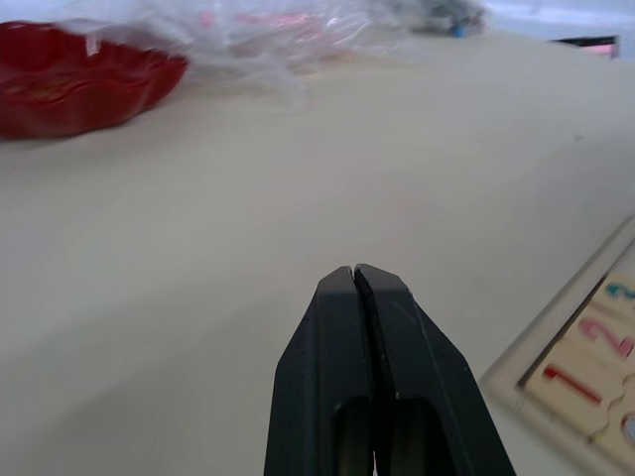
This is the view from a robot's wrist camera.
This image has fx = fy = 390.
Query: Estimate the camera's range to point column 303, row 87. Give it in centimeters. Leave out the unit.
Result: 38.9
Query: Looking at this photo, what's the depth of point column 547, row 414? Give it in centimeters. Leave out the unit.
Result: 14.5
Query: I'm checking: point column 554, row 14 further than 40 centimeters from the camera? True or false?
Result: true
Query: Depth of point column 533, row 19 from the viewer? Give it in centimeters. Leave out the unit.
Result: 86.3
Query: How far is point column 484, row 353 from me, looking through this camera? Give it in centimeters. Leave out the unit.
Result: 16.6
Query: Check: point column 275, row 81 nearer than 70 centimeters to camera? True or false?
Result: true
Query: Estimate how far from the lens point column 109, row 134 is. Give it in centimeters. Leave out the unit.
Result: 31.2
